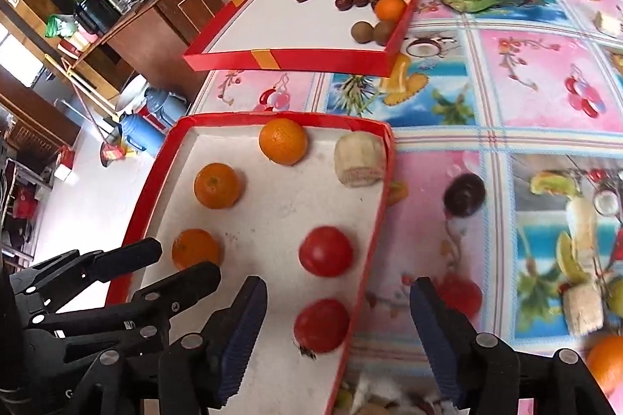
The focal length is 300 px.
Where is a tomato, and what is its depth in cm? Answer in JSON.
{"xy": [324, 251], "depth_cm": 17.1}
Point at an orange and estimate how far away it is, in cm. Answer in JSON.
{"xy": [216, 185], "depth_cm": 20.6}
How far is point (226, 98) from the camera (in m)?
0.292
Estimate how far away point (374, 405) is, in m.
0.144
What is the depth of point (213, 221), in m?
0.229
